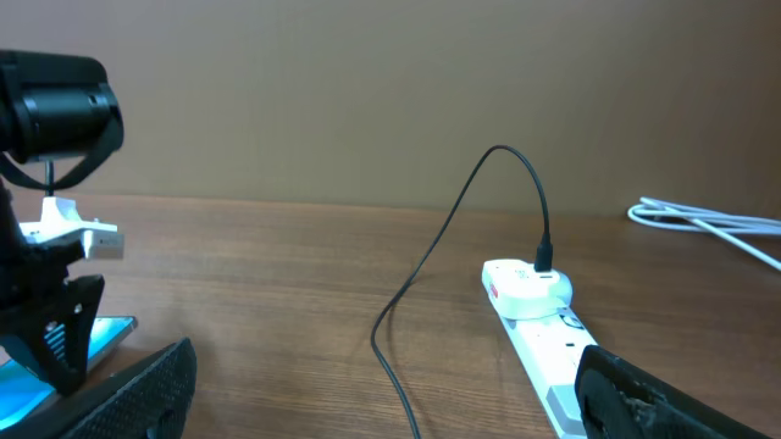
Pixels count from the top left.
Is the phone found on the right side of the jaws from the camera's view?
nope
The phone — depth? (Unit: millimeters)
around 272 millimetres
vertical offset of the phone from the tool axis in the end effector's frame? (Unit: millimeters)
154 millimetres down
